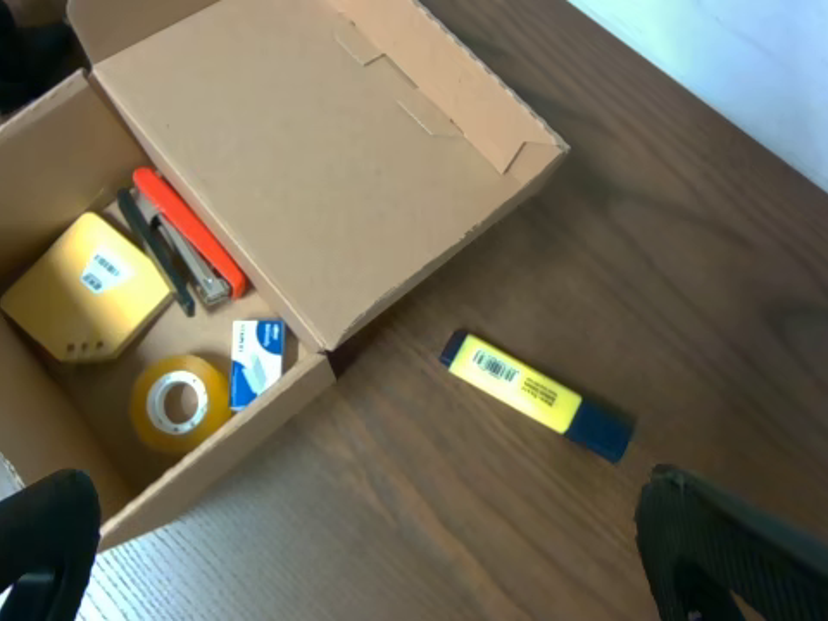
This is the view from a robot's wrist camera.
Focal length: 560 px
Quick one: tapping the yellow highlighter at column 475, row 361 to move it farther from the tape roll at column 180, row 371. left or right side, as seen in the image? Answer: left
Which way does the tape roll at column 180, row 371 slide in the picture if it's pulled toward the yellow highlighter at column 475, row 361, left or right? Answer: right
